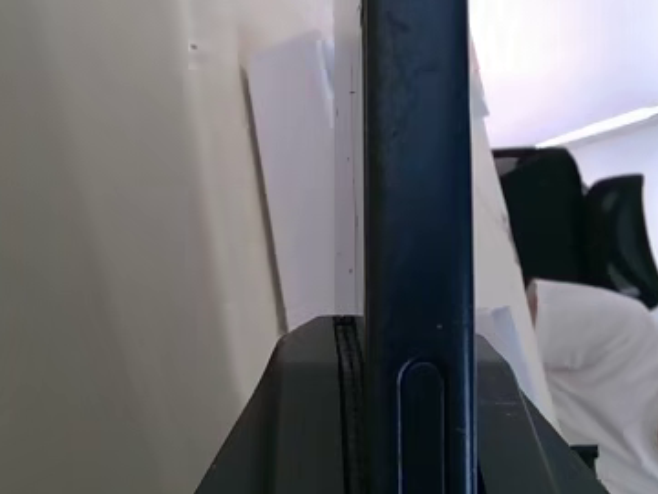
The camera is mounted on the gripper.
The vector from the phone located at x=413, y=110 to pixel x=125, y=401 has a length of 7cm.
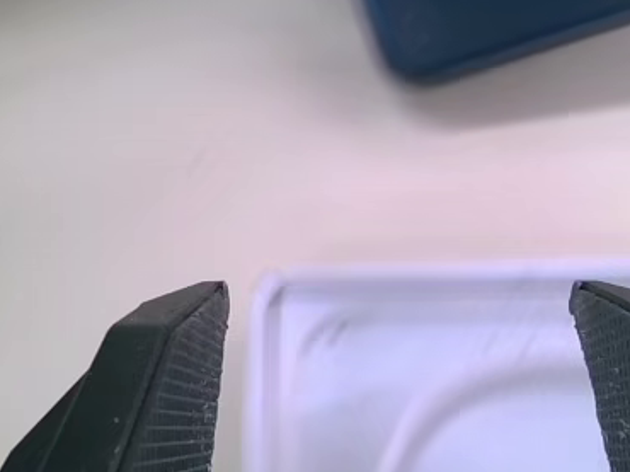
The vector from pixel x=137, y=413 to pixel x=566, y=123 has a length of 15cm.
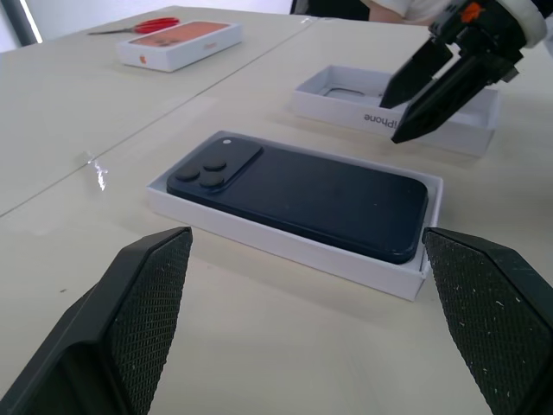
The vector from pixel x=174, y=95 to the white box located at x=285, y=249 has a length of 28cm.
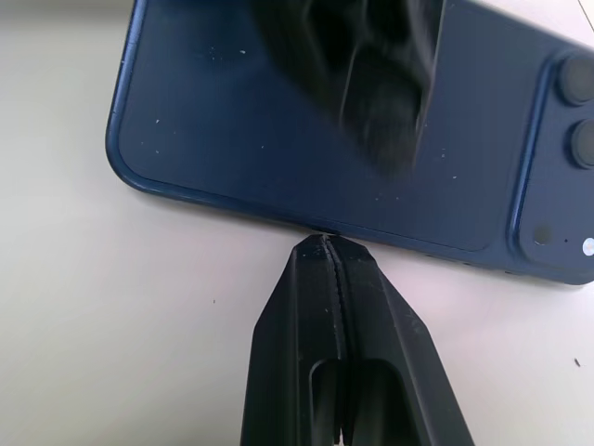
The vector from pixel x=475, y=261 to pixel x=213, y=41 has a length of 9cm.
